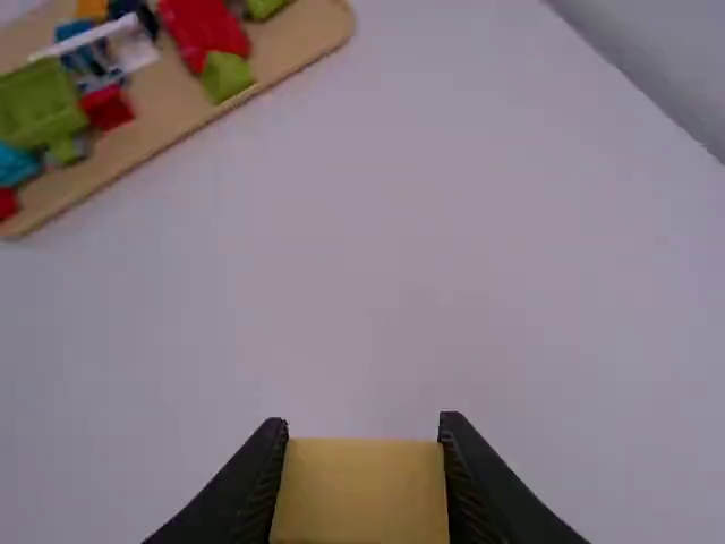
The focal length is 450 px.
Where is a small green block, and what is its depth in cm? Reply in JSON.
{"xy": [227, 74], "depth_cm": 37.4}
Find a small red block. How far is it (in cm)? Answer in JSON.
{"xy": [108, 108], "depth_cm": 37.7}
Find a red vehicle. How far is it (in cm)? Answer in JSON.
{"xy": [210, 27], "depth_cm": 38.8}
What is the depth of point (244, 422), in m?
0.31
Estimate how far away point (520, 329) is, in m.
0.32
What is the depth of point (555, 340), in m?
0.32
